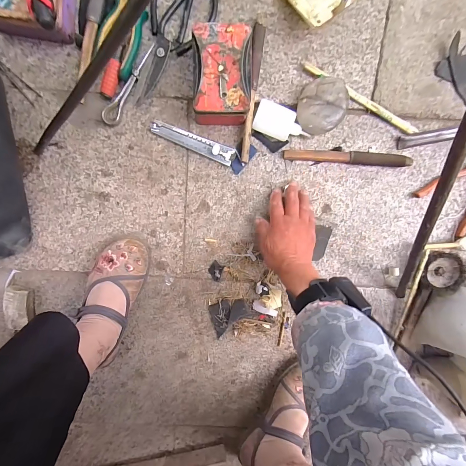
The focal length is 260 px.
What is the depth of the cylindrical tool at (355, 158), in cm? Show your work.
Opposite edges: (283, 154), (413, 161)
Actual size across the view: about 22.4 cm
Size in the image = sqrt((413 - 283)^2 + (161 - 154)^2) = 130 px
Distance = focal length * actual size / size in the image = 260 * 22.4 / 130 = 44.8 cm
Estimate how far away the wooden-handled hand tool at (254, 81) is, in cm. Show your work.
Opposite edges: (260, 23), (242, 162)
Actual size across the view: about 22.7 cm
Size in the image = sqrt((260 - 242)^2 + (162 - 23)^2) = 140 px
Distance = focal length * actual size / size in the image = 260 * 22.7 / 140 = 42.2 cm
